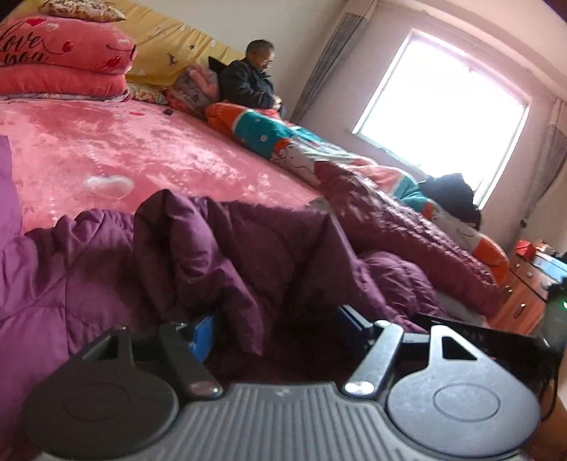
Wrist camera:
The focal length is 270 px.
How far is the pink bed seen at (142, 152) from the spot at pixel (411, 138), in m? 2.16 metres
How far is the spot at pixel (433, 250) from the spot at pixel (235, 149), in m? 0.67 metres
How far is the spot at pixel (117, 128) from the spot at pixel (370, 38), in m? 2.45 metres
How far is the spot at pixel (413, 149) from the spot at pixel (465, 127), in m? 0.54 metres
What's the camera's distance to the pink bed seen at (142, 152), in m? 0.46 metres
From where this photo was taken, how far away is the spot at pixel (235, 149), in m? 0.81 metres
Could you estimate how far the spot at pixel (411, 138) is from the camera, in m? 1.93 metres
